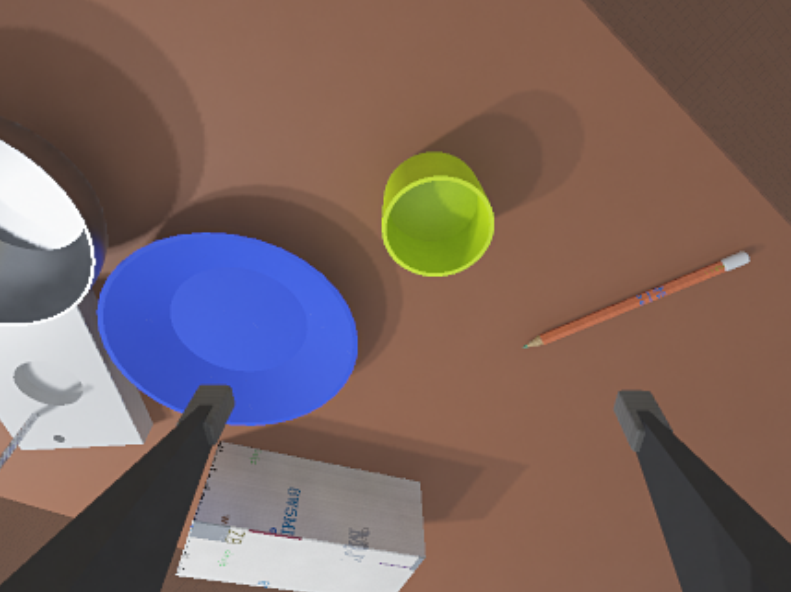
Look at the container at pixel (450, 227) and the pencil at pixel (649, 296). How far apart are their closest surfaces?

3.8 inches.

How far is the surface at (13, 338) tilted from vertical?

90°.

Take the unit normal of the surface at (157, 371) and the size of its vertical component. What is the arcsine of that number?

56°.

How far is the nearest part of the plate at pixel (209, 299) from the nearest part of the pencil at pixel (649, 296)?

4.5 inches.

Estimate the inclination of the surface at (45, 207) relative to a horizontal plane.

0°.

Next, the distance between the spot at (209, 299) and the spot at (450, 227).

6.0 inches.

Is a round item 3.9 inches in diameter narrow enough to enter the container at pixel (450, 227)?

No.

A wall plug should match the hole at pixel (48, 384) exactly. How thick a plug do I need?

1.5 inches.

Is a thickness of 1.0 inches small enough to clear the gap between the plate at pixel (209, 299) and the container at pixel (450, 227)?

Yes.

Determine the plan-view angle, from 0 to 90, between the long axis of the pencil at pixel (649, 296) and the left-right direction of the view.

29°.

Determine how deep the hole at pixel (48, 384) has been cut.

0.4 inches.

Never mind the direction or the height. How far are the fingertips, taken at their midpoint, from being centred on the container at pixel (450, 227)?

1.0 inches.

